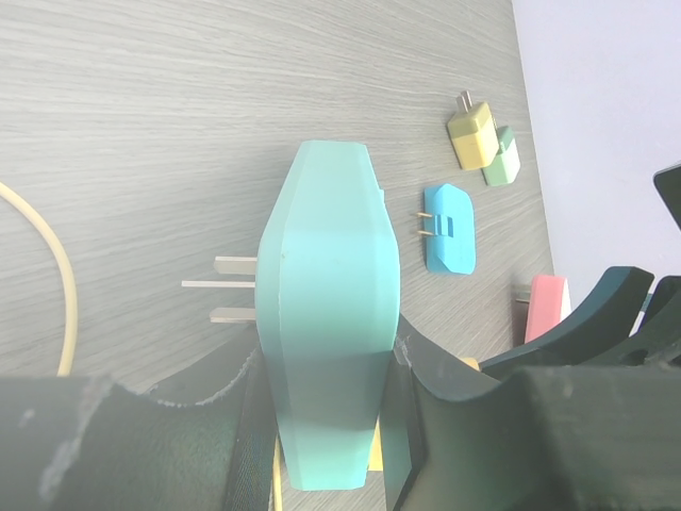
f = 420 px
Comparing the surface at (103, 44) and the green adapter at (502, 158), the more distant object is the green adapter at (502, 158).
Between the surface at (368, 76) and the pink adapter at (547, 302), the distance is 28.0 centimeters.
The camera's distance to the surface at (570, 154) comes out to 57.3 centimeters.
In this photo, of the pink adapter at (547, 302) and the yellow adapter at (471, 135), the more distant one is the pink adapter.
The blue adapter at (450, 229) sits 29.9 centimeters from the camera.
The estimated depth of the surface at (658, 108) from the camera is 50.7 centimeters.
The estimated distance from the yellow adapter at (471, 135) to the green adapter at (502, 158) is 6.0 centimeters.
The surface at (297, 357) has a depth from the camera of 9.7 centimeters.
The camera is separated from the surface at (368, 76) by 26.3 centimeters.
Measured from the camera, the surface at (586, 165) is 56.5 centimeters away.
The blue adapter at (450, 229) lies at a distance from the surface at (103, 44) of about 23.0 centimeters.
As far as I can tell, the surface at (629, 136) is 53.0 centimeters from the camera.
